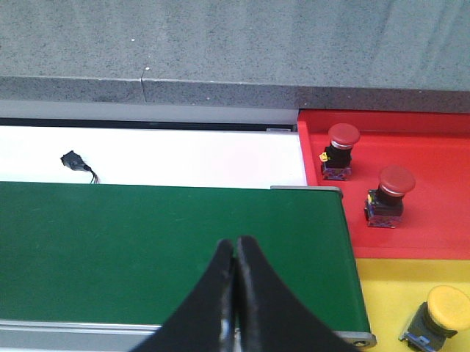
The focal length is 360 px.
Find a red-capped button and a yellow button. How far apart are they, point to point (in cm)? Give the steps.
Red-capped button: pixel (397, 180), depth ≈ 39.4 cm
Yellow button: pixel (448, 303), depth ≈ 29.9 cm
Offset across the image ≈ 9.9 cm
Depth offset = 39.4 - 29.9 = 9.5 cm
Straight-line distance = sqrt(offset across the image^2 + depth offset^2) = sqrt(9.9^2 + 9.5^2) = 13.7 cm
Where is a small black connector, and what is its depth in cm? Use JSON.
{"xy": [72, 160], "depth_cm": 50.2}
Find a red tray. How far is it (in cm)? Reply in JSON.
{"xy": [428, 143], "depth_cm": 54.2}
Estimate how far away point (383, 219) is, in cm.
42.6
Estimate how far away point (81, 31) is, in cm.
58.1
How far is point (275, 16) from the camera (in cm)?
63.0
